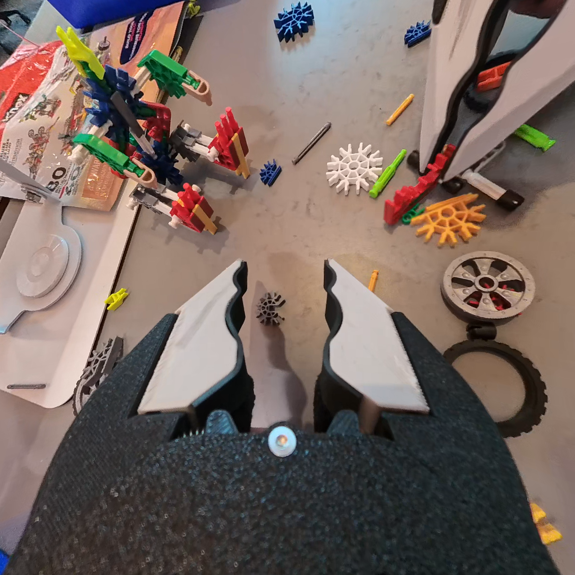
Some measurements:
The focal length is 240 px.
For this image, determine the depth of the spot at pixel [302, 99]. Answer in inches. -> ~7.9 inches
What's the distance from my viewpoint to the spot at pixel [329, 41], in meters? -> ~0.208 meters
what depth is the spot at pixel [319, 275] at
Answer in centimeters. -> ~16.2 centimeters
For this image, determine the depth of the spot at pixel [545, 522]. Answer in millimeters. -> ~106 millimeters
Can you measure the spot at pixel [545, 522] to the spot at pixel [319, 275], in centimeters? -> ~15.4 centimeters
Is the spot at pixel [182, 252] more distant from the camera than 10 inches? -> no
